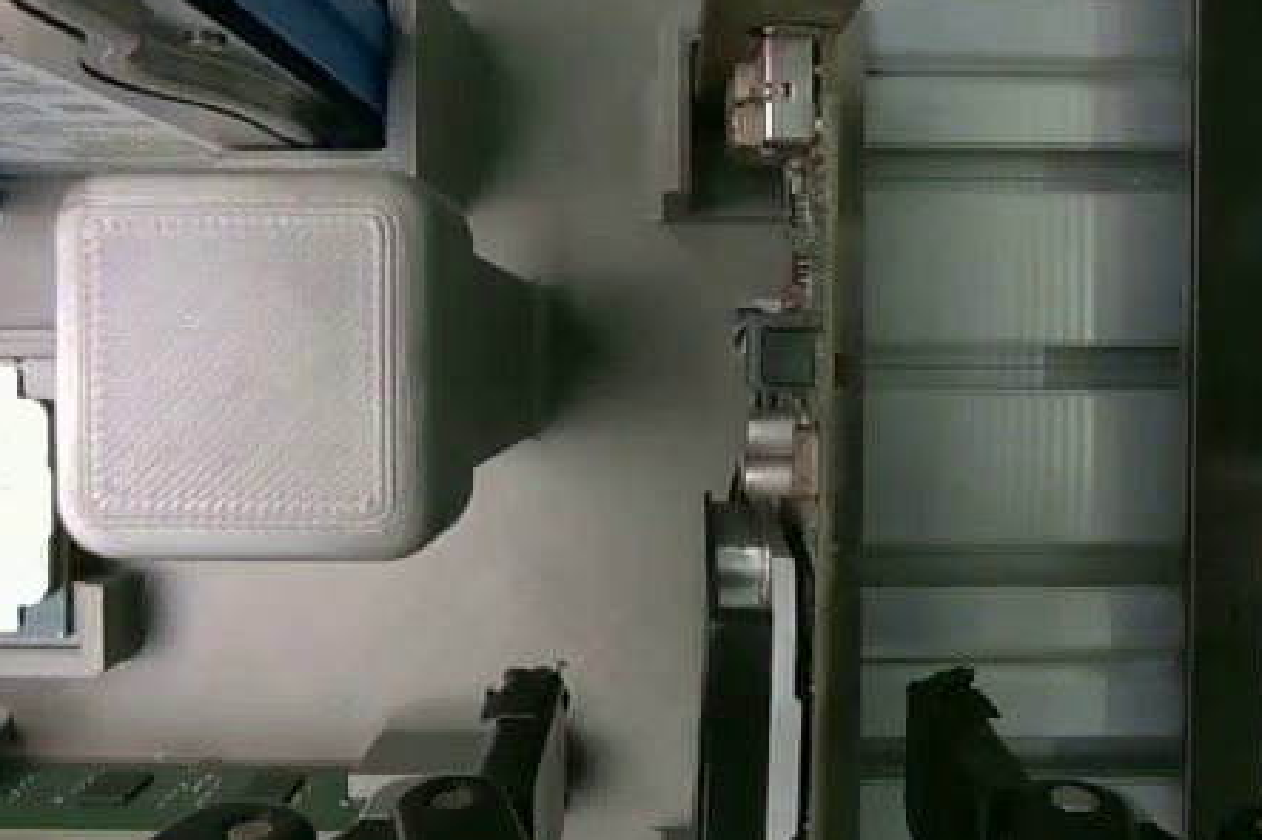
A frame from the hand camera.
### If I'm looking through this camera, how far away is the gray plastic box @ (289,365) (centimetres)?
Somewhere near 8.1 cm.

